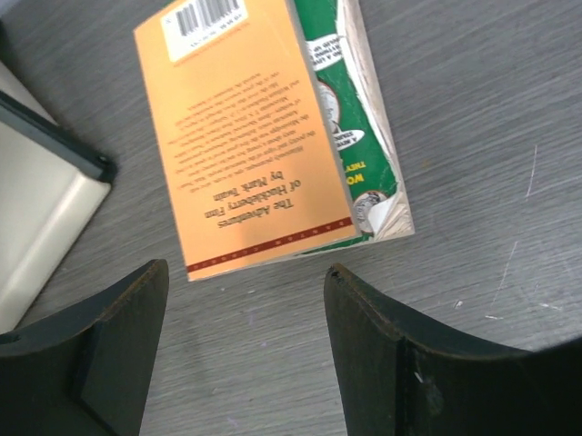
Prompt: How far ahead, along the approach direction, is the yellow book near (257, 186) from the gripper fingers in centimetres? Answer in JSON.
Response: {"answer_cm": 7.5}

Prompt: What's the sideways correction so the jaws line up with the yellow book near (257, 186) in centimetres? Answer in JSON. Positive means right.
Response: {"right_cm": 0.7}

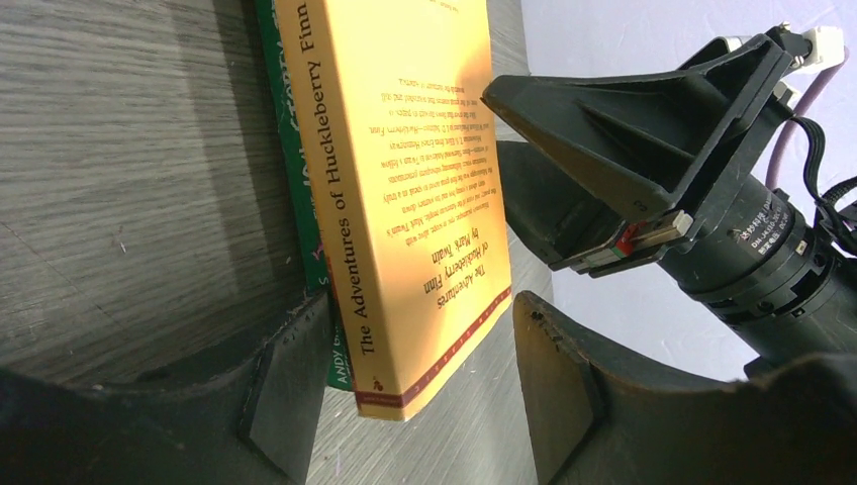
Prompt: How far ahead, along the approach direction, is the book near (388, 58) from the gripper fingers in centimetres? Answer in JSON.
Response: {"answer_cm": 4.7}

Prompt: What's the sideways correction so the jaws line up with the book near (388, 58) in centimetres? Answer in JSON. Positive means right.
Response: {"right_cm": -1.0}

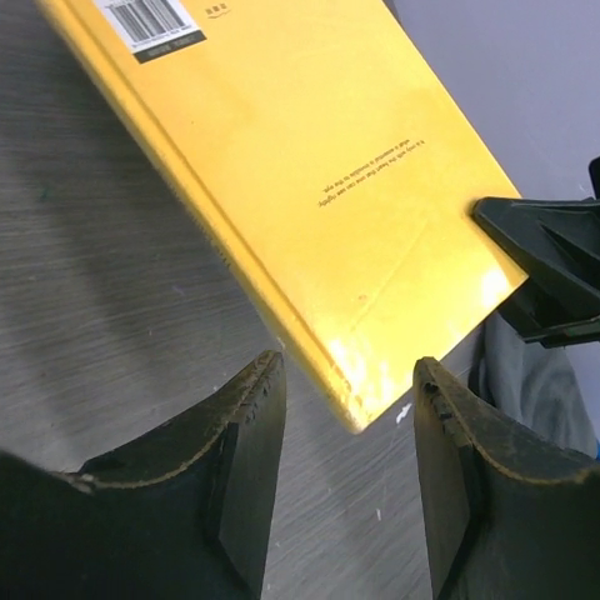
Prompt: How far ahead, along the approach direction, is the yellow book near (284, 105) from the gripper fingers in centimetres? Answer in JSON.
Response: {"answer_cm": 13.2}

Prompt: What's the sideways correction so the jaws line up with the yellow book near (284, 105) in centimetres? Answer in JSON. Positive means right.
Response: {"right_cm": -2.8}

